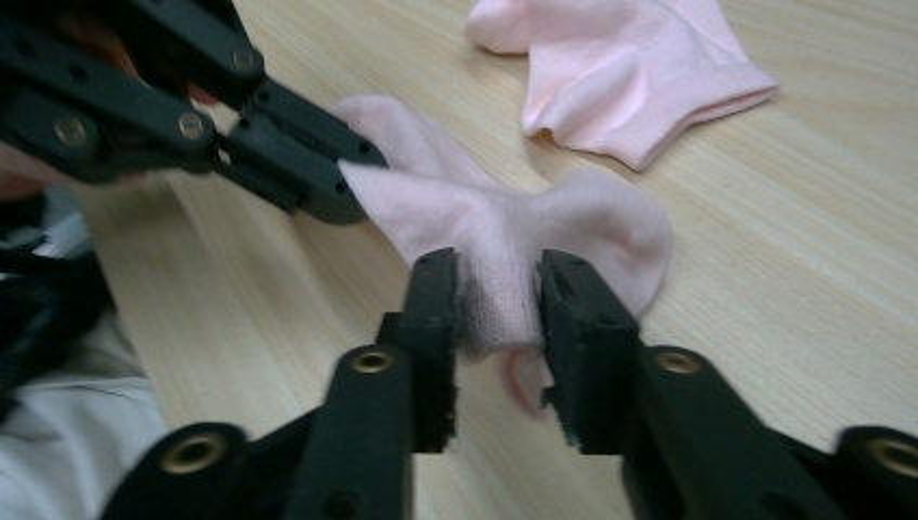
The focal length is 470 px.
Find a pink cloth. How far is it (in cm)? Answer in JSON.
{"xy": [641, 70], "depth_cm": 18.0}
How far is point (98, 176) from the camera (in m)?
0.110
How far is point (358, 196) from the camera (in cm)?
12.0
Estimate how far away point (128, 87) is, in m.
0.105
